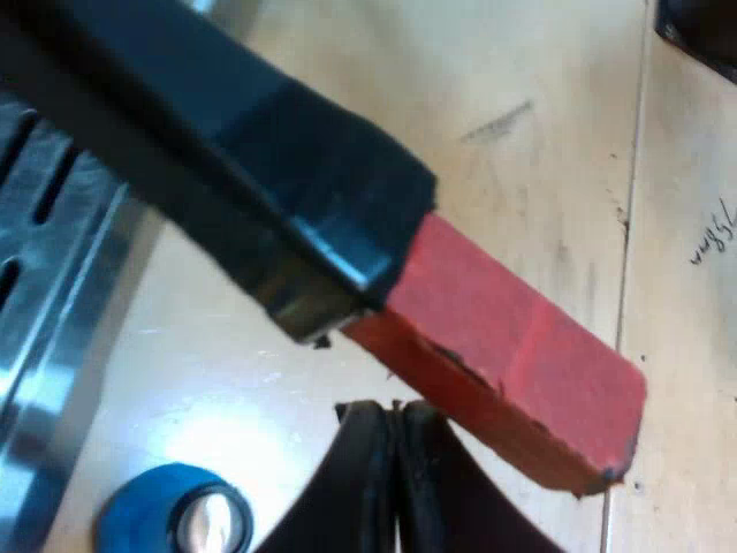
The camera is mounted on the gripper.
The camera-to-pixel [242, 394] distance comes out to 0.28 m.
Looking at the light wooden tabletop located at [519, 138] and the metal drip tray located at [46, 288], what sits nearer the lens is the metal drip tray.
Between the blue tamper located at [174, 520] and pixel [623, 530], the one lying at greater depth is pixel [623, 530].
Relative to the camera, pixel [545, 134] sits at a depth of 0.42 m.
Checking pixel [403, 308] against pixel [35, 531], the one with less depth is pixel [403, 308].
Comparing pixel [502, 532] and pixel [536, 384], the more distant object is pixel [536, 384].
